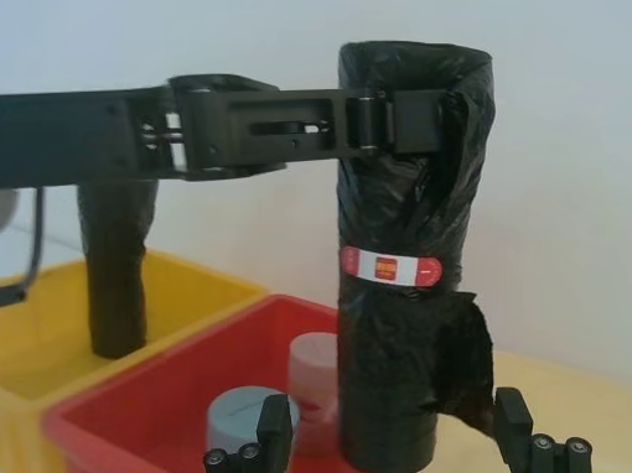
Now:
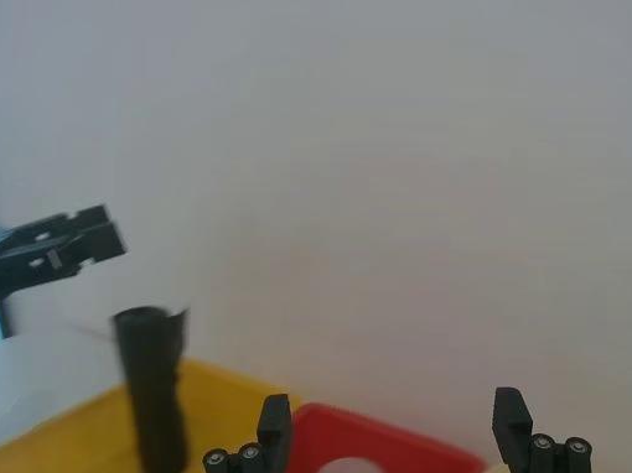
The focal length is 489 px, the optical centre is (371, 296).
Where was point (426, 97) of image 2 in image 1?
out of view
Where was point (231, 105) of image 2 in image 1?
out of view
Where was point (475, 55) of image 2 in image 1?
out of view
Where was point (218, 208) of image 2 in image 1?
hidden
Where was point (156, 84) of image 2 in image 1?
out of view
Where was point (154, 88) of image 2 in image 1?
out of view
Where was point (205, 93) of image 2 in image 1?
out of view
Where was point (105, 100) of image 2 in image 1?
out of view
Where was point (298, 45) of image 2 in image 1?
out of view
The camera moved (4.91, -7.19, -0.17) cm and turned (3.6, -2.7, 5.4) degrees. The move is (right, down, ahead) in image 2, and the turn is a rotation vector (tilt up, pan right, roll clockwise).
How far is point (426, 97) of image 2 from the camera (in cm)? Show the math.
In image 1: out of view, so can't triangulate
Depth ~ 37.7 cm
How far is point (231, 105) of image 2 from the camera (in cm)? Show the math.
In image 1: out of view, so can't triangulate
Depth ~ 47.4 cm
